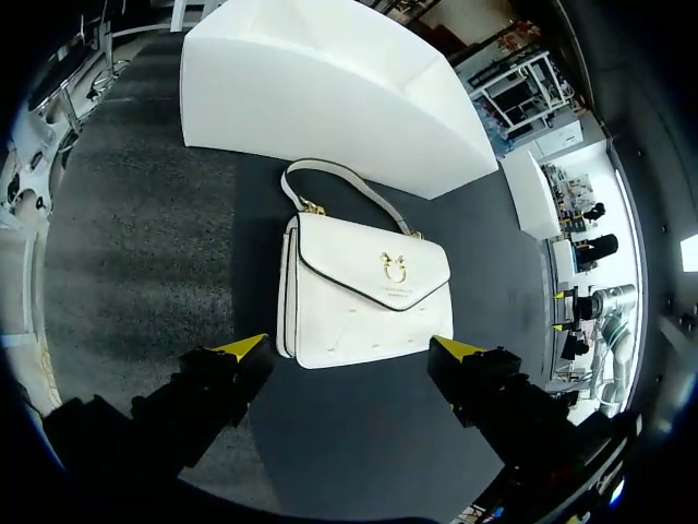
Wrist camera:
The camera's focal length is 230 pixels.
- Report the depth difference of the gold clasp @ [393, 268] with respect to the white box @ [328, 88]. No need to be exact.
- 72 mm
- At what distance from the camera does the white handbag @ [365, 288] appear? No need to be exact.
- 202 mm
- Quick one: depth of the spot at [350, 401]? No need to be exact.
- 244 mm
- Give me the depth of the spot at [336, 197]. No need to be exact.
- 286 mm
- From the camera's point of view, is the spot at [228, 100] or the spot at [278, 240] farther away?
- the spot at [278, 240]
